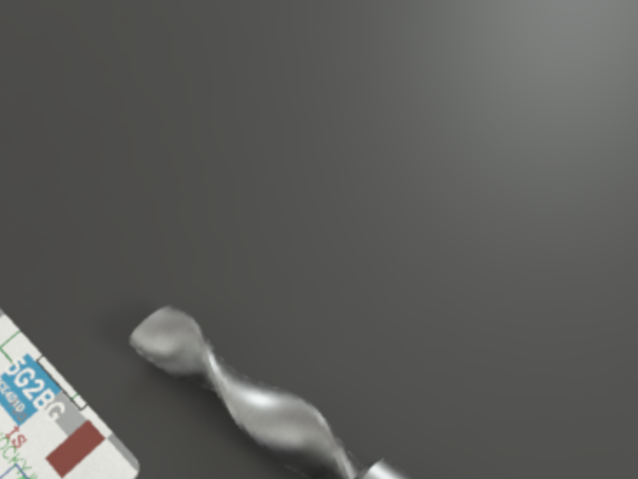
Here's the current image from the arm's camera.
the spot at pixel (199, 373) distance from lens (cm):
16.8
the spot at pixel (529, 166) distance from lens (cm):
20.0
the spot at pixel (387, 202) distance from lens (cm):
19.8
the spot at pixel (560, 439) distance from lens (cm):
16.4
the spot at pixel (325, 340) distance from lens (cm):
17.9
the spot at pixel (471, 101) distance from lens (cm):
21.3
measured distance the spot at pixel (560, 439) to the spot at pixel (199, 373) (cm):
6.9
